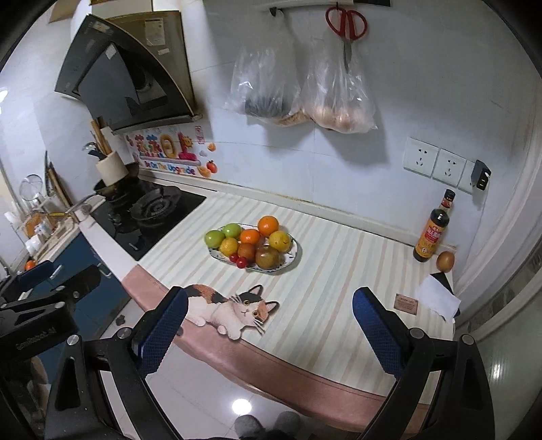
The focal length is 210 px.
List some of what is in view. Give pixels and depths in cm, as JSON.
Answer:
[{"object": "lone brown fruit", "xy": [444, 261], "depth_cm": 47.4}, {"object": "sauce bottle", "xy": [432, 234], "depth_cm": 46.4}, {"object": "oval patterned plate", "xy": [290, 260], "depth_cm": 57.9}, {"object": "paper sheet", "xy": [439, 301], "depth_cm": 41.8}]

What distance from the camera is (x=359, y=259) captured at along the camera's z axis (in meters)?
0.578

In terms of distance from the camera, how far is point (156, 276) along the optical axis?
1.919 ft

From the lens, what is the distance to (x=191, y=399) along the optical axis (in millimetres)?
850

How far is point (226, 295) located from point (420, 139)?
0.655m

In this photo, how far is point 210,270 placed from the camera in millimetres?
592

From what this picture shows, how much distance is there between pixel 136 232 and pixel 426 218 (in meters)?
1.061

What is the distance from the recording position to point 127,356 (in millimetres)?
54

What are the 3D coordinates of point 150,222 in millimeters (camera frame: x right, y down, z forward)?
(-492, -31, 770)

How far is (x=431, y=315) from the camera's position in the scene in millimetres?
408

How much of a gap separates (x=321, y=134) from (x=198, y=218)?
535mm

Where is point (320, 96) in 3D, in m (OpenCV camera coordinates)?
(0.110, -0.288, 0.376)

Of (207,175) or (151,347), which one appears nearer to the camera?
(151,347)

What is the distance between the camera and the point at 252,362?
39.5 cm

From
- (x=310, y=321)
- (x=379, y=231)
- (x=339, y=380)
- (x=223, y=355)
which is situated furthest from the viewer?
(x=379, y=231)

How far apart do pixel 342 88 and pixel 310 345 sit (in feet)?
1.851

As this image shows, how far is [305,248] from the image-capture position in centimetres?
62.7

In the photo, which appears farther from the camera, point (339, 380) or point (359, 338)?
point (359, 338)
